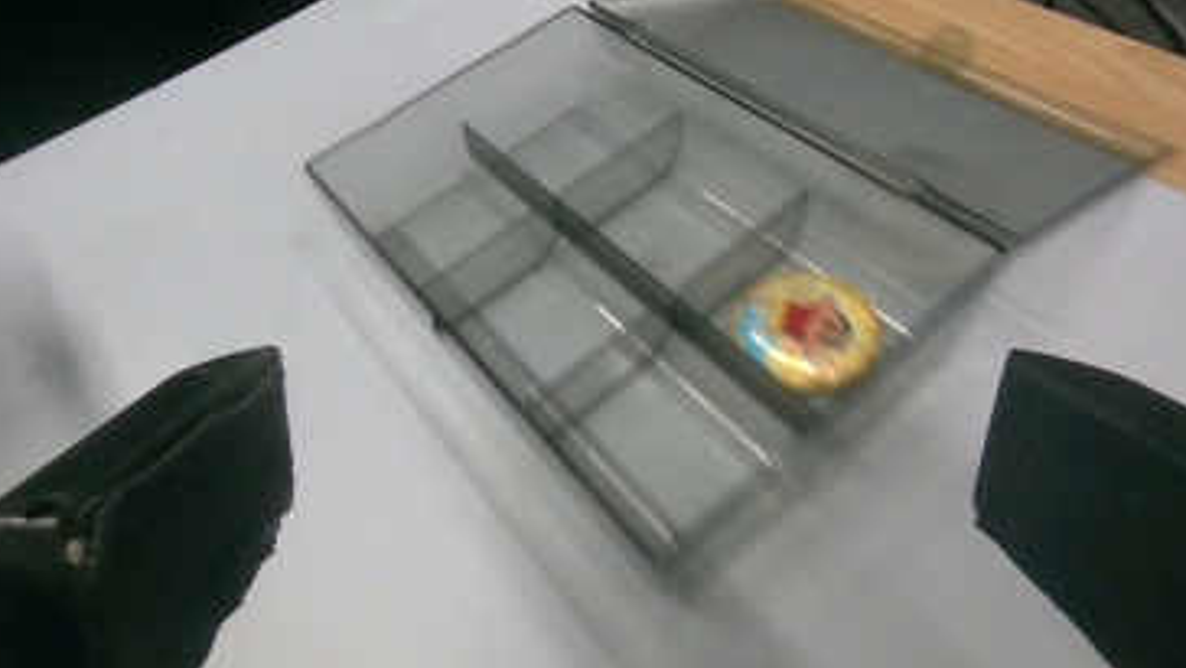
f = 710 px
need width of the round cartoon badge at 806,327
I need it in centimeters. That'd be about 4.3 centimeters.
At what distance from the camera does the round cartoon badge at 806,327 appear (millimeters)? Estimated at 222 millimeters.
